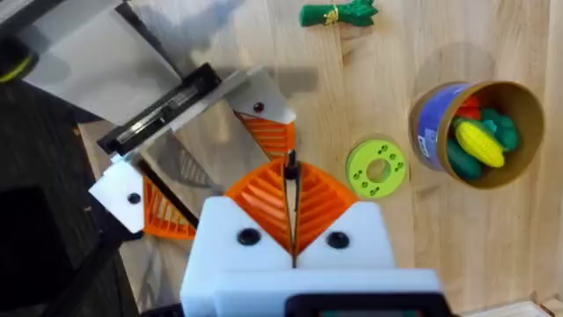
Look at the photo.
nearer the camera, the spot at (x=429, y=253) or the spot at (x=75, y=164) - The spot at (x=429, y=253).
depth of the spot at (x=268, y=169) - 7 in.
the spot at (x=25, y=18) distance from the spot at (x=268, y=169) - 5 in.
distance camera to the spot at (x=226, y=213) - 6 in.
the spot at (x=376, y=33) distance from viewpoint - 17 in.
